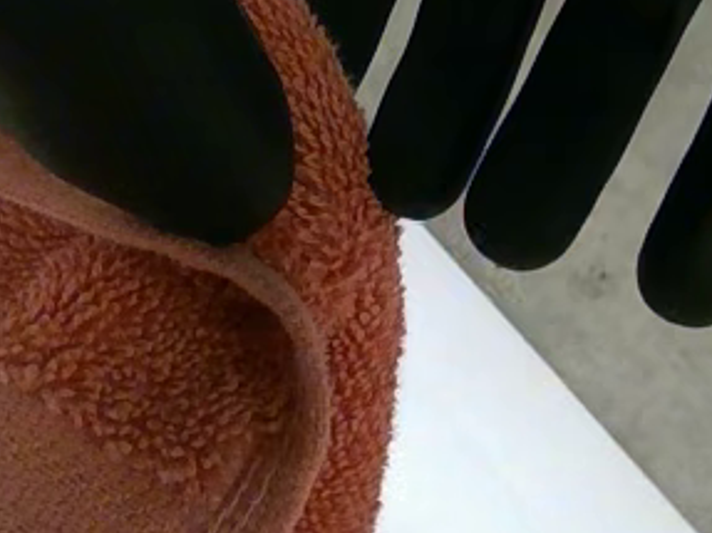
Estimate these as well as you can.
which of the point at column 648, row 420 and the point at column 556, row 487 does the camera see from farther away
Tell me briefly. Probably the point at column 648, row 420.
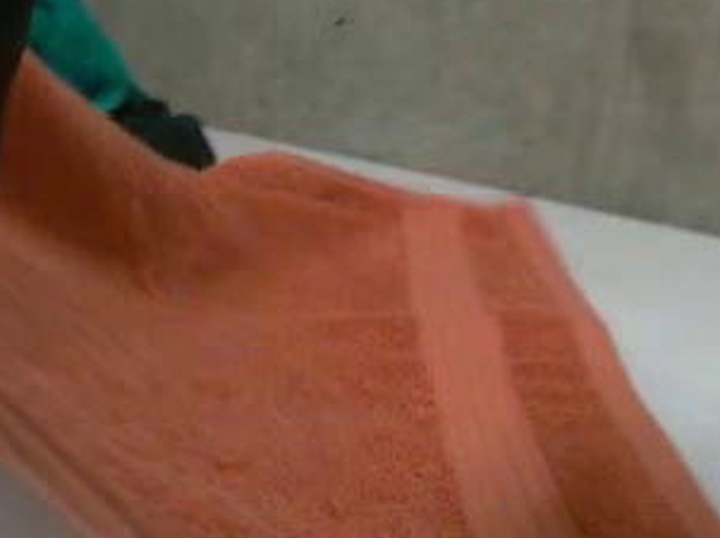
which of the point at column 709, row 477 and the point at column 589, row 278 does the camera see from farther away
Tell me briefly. Probably the point at column 589, row 278.
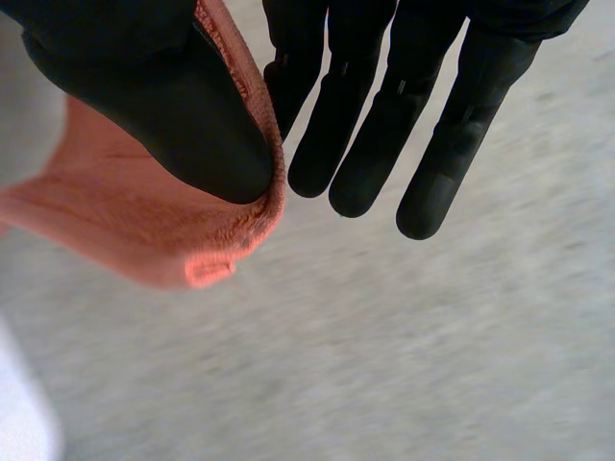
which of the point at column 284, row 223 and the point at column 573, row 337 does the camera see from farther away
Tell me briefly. Probably the point at column 573, row 337.
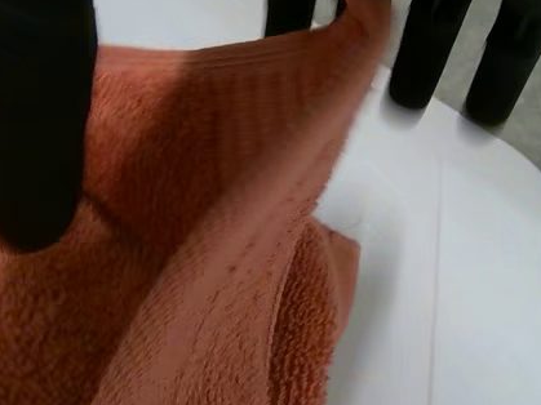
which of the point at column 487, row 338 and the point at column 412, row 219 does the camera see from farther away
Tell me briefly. Probably the point at column 412, row 219.
